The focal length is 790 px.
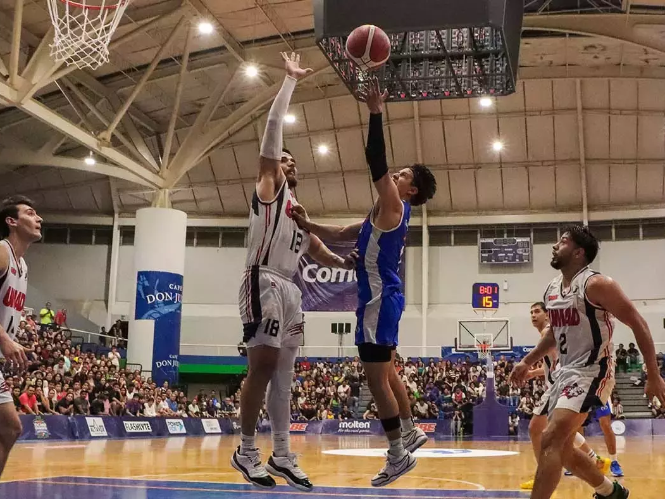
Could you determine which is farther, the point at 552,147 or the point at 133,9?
the point at 552,147

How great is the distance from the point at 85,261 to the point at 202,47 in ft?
49.8

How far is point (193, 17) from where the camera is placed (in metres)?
22.0

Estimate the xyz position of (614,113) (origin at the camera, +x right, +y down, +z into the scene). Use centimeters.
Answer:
(1089, -525, 3026)

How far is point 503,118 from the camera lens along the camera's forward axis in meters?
31.0

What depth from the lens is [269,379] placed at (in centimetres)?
556

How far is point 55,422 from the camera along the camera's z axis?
17.1 metres

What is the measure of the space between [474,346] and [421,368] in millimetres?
4233

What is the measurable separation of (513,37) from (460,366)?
69.4 ft

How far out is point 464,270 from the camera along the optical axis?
3549cm

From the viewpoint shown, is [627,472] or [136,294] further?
[136,294]

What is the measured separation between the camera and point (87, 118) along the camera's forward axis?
28.3 m

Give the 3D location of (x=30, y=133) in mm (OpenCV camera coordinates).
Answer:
(-11246, -4303, 29440)

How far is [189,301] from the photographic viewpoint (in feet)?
121

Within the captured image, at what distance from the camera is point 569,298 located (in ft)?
18.7

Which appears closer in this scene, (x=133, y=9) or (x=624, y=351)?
(x=133, y=9)

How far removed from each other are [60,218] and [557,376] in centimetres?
3372

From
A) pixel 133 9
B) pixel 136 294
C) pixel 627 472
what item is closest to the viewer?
pixel 627 472

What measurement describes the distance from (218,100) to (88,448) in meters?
13.8

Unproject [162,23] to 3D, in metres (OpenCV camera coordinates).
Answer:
(-4.99, -6.63, 23.11)

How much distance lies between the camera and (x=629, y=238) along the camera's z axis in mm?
34371

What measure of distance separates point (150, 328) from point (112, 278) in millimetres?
11330

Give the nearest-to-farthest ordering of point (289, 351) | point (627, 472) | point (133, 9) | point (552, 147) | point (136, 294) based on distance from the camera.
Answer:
point (289, 351) → point (627, 472) → point (133, 9) → point (136, 294) → point (552, 147)
